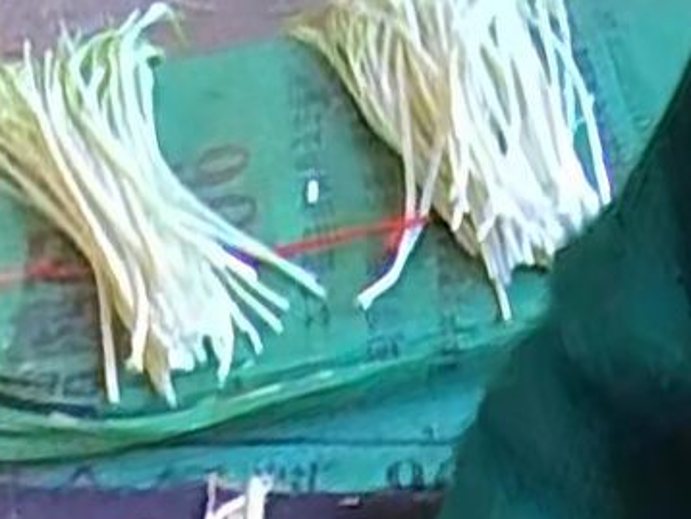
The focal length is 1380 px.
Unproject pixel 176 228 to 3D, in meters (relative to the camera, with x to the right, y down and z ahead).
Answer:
(-0.104, -0.019, 0.862)

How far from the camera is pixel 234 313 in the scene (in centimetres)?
81.3

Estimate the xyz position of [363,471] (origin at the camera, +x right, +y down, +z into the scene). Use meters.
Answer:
(0.011, 0.127, 0.818)

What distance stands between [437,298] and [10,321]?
0.258 m

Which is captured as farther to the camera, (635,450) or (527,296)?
(527,296)

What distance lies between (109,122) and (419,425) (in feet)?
0.984

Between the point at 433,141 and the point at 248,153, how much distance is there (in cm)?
13.2

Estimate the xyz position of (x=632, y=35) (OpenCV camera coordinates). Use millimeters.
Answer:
(202, -158, 966)

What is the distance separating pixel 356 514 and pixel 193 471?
39.1cm

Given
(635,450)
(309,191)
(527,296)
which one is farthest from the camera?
(309,191)

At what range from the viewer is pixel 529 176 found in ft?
2.743

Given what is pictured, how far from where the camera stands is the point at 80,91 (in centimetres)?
96.2

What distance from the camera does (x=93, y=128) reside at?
921 mm

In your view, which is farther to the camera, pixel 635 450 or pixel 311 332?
pixel 311 332

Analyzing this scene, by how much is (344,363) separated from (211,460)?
0.097 metres

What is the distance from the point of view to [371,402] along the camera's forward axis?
2.641 ft

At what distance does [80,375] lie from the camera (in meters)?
0.820

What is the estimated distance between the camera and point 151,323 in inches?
31.50

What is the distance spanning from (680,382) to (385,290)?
0.502 m

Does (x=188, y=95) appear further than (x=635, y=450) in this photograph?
Yes

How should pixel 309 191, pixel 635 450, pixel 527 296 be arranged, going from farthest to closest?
pixel 309 191 > pixel 527 296 > pixel 635 450

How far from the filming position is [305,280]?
839 mm

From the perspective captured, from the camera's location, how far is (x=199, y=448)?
806 mm
